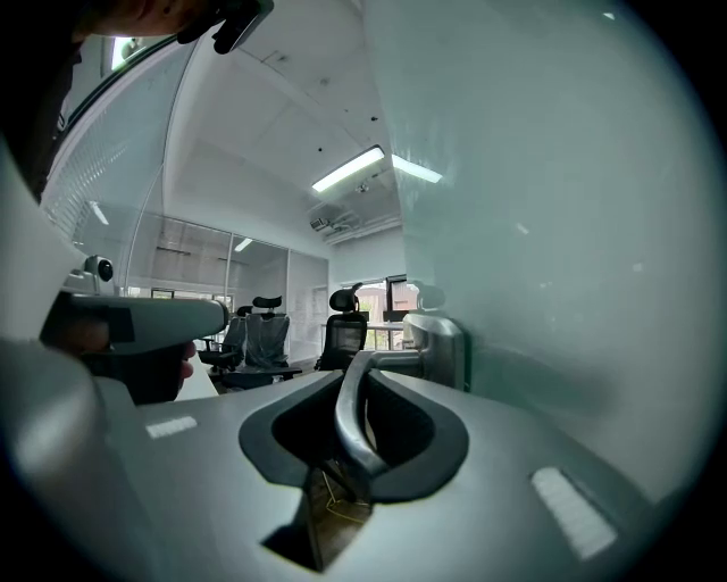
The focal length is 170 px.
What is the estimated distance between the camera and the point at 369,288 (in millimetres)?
4272

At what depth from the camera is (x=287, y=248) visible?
361.0 centimetres

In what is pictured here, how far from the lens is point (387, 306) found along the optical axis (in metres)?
3.977

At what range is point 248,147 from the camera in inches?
84.59

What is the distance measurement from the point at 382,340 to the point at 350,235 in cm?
261.1

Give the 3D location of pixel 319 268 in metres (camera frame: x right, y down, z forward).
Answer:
(-1.032, -0.515, 4.351)

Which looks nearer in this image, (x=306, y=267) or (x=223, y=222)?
(x=223, y=222)

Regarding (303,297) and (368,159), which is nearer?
(368,159)

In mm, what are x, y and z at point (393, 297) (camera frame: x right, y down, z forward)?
(790, 198, 3971)

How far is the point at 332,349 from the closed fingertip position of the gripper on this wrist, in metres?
1.092

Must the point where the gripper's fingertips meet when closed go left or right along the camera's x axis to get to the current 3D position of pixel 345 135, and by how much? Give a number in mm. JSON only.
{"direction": "left", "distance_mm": 219}

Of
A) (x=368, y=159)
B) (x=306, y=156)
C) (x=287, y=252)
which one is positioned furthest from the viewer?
(x=287, y=252)

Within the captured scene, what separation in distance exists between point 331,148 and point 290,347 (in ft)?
13.146

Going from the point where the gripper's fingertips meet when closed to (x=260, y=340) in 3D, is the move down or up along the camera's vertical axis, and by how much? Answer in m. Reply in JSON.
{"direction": "down", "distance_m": 0.494}

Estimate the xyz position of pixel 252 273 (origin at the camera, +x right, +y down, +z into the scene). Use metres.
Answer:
(-2.056, -0.297, 2.996)

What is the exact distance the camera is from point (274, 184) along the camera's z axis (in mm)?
3231

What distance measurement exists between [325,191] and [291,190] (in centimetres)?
82.9

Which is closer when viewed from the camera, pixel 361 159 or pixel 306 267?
pixel 361 159

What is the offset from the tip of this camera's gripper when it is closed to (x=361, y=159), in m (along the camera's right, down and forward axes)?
(0.033, -1.711, 1.802)

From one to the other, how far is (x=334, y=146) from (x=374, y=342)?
13.032 ft

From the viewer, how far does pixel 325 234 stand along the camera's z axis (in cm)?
452.4

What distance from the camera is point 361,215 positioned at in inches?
159.90

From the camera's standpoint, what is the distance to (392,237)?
12.468ft

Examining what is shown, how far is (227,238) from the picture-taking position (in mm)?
2653

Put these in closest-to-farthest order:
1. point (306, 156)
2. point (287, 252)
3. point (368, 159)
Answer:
1. point (368, 159)
2. point (306, 156)
3. point (287, 252)

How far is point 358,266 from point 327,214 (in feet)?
5.359

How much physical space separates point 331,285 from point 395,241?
205.9 centimetres
